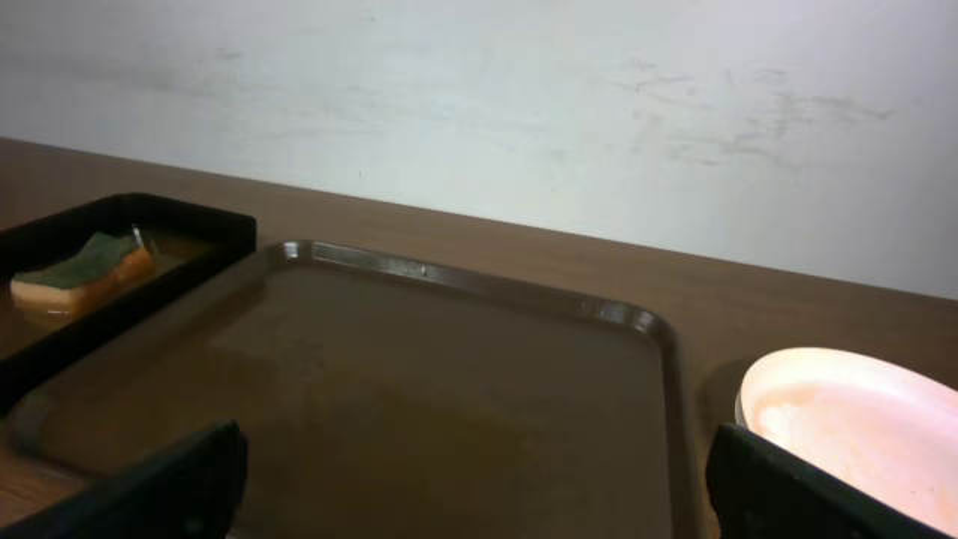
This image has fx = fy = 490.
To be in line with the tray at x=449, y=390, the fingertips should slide 0.8 inches left.
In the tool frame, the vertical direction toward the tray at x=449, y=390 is down.
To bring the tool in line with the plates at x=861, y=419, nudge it right.
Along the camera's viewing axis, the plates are 13.4 inches out.
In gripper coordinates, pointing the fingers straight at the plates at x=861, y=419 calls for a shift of 10.8 inches right and 6.7 inches down.
